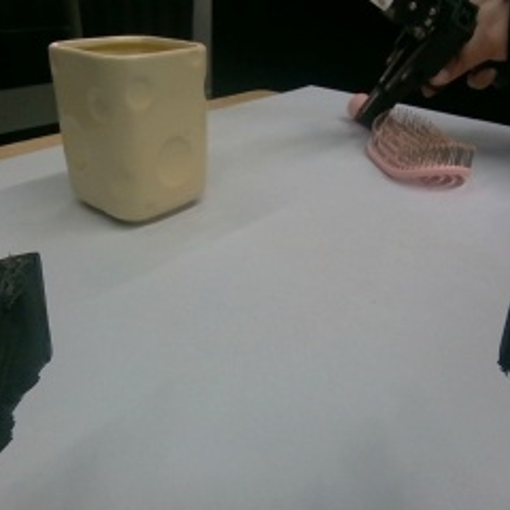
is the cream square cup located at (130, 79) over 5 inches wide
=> no
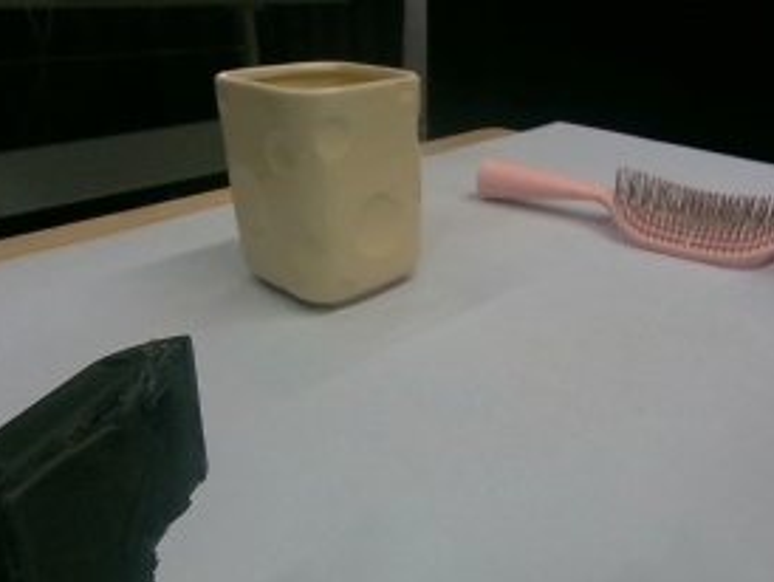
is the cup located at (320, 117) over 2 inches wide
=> yes
